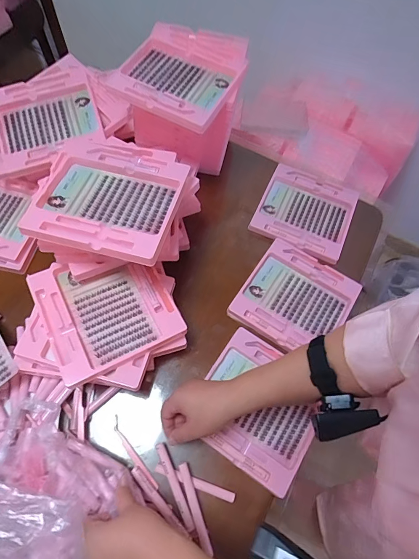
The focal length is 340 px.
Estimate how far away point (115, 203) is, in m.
0.483
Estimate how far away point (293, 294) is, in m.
0.623
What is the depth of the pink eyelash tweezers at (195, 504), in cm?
48.5
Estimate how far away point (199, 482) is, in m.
0.493
